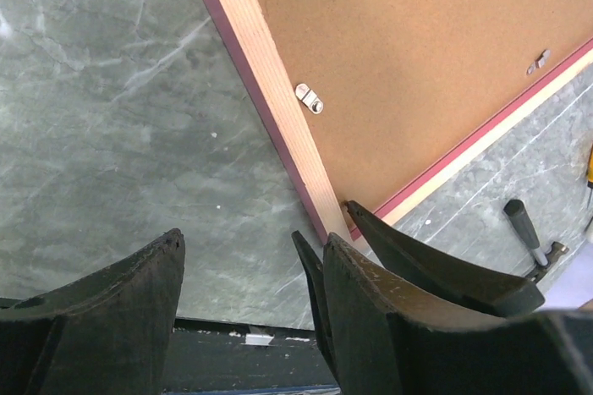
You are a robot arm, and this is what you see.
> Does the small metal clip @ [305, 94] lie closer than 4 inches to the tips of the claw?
yes
